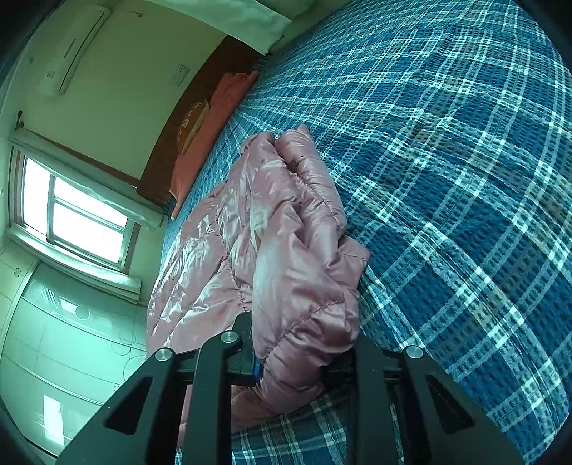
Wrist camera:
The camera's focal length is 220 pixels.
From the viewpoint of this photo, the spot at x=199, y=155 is 109.1cm away.
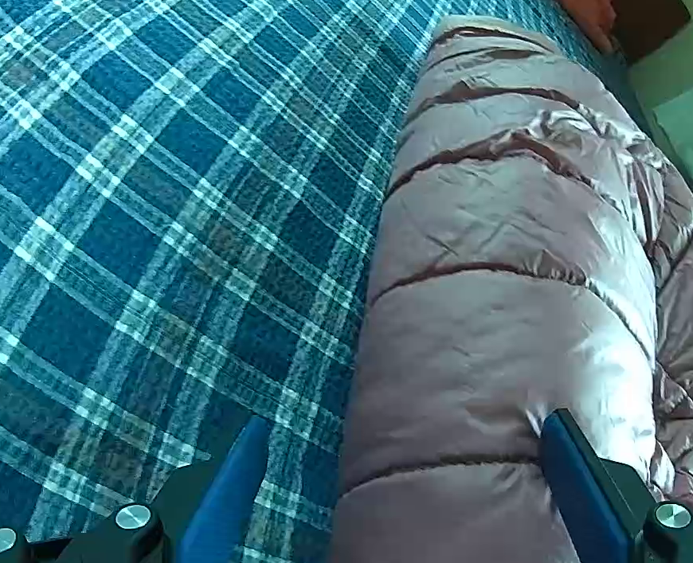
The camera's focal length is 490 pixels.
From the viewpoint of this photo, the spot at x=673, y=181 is 23.7cm away.
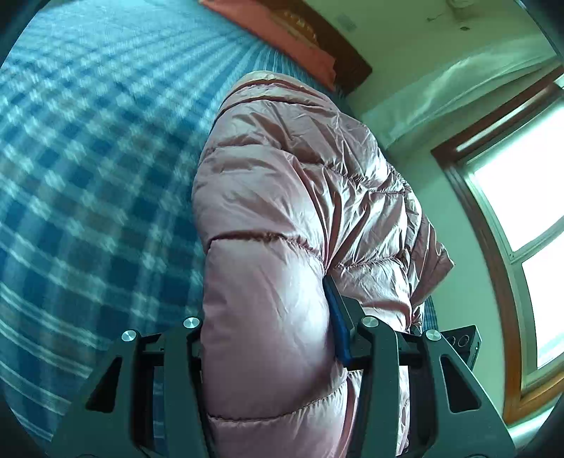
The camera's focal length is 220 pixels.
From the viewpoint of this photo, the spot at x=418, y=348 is 6.4cm away.
